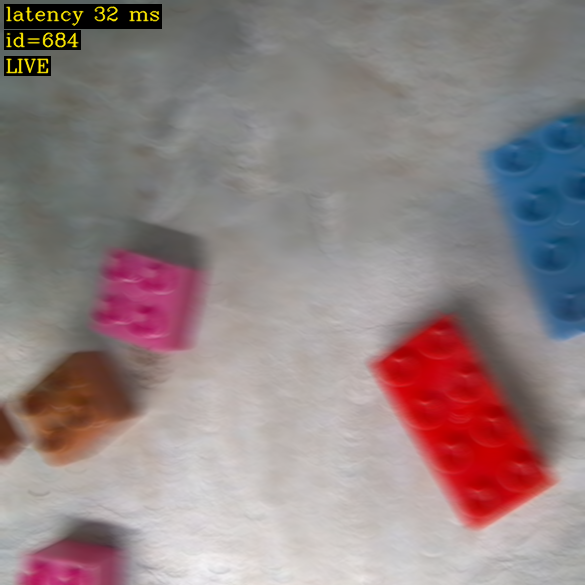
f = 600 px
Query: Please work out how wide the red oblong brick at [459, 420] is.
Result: 3.1 centimeters
